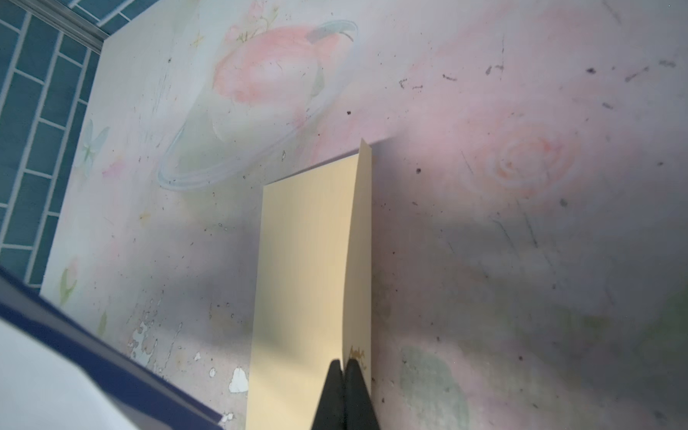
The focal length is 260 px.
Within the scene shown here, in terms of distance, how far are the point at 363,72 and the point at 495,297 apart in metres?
0.171

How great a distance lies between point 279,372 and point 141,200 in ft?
0.935

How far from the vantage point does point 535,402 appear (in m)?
0.119

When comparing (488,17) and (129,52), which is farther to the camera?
(129,52)

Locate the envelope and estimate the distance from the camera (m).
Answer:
[302, 263], 0.185 m

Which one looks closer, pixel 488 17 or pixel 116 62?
pixel 488 17

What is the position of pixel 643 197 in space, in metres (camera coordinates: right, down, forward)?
(0.134, -0.008, 0.118)

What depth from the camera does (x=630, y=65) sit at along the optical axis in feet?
0.429

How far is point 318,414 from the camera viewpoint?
0.221 ft

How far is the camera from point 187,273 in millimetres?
255

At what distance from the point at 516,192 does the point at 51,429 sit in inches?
8.65

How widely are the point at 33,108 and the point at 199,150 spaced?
17.89 inches

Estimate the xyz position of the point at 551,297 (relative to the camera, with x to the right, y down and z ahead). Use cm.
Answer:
(9.9, 3.7, 12.5)

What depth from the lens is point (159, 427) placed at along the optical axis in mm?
107

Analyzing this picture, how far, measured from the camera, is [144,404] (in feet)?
0.333

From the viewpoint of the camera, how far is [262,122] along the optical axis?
0.248 metres

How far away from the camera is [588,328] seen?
0.116 metres

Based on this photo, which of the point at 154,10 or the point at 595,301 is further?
the point at 154,10
